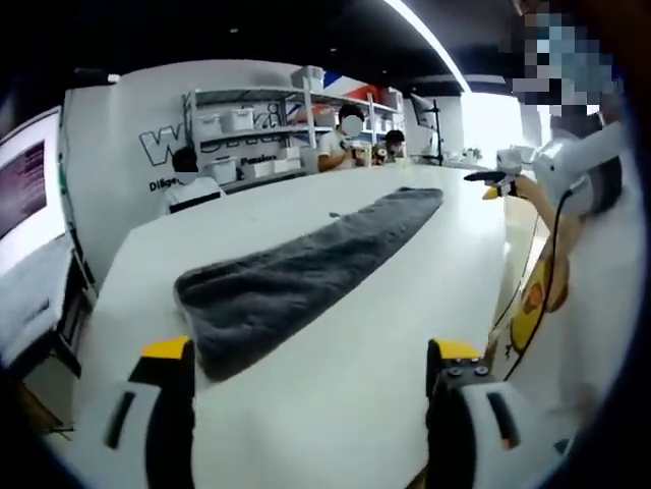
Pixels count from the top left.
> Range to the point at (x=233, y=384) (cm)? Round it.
Roughly 13 cm.
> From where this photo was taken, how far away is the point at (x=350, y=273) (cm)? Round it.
Maybe 28 cm.
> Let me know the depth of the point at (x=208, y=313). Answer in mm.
Approximately 205 mm.
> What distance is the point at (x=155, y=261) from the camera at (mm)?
Around 411 mm.
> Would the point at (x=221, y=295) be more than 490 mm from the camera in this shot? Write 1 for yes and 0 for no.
0
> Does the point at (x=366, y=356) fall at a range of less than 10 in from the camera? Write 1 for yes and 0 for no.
1
